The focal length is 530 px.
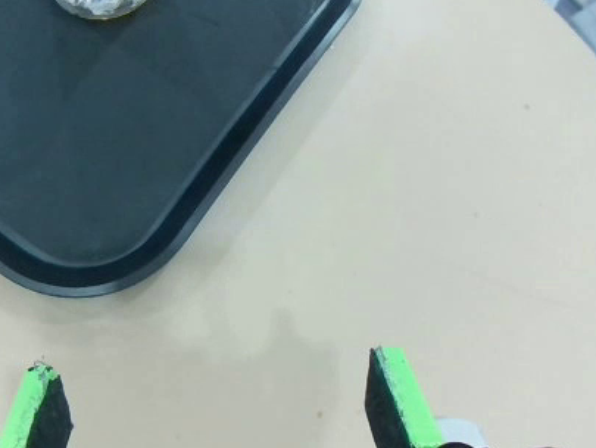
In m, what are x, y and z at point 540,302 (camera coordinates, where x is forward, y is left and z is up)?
(0.294, -0.145, -0.045)

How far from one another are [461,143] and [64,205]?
0.218 m

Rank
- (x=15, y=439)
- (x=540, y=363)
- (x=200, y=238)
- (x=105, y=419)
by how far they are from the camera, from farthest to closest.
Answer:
(x=540, y=363), (x=200, y=238), (x=105, y=419), (x=15, y=439)

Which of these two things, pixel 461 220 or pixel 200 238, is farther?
pixel 461 220

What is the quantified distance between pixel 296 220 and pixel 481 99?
0.144m

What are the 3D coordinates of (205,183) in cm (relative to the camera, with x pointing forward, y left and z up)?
(25.0, 4.4, 1.9)

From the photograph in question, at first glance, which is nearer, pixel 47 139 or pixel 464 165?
pixel 47 139

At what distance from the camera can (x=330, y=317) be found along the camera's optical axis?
0.850 ft

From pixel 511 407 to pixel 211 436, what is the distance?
0.552 feet

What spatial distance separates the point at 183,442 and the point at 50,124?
16.6 centimetres

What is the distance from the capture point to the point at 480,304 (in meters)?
0.282

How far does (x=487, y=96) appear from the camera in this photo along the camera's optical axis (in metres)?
0.313

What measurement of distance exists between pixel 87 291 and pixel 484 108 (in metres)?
0.247

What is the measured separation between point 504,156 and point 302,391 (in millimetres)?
182

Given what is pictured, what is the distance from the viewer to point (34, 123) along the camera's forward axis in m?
0.236

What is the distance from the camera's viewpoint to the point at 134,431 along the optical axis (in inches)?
8.84

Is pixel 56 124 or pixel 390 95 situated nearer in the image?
pixel 56 124

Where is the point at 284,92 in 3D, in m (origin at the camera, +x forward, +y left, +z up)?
(0.266, 0.006, 0.067)

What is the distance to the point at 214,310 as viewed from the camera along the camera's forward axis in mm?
246

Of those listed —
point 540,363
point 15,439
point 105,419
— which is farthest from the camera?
point 540,363

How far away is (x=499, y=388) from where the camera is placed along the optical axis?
276mm

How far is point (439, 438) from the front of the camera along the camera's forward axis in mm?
100

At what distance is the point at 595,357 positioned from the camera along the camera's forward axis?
299 mm
